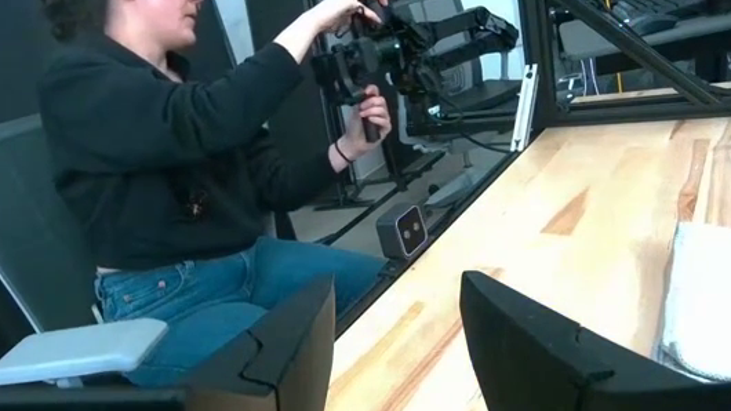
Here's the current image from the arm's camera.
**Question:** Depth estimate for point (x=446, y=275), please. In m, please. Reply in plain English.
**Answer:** Point (x=446, y=275) appears at a camera distance of 0.449 meters.

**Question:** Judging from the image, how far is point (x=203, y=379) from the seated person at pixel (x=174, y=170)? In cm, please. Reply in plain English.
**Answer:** As the crow flies, point (x=203, y=379) to the seated person at pixel (x=174, y=170) is 74.2 centimeters.

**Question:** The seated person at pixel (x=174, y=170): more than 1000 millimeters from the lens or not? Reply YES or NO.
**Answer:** NO.

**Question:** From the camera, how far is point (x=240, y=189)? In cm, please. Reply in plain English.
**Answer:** Measured from the camera, point (x=240, y=189) is 85.0 centimeters away.

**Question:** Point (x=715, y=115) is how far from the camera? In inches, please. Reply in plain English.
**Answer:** Looking through the camera, point (x=715, y=115) is about 25.9 inches away.

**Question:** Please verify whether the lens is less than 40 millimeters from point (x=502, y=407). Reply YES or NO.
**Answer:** NO.

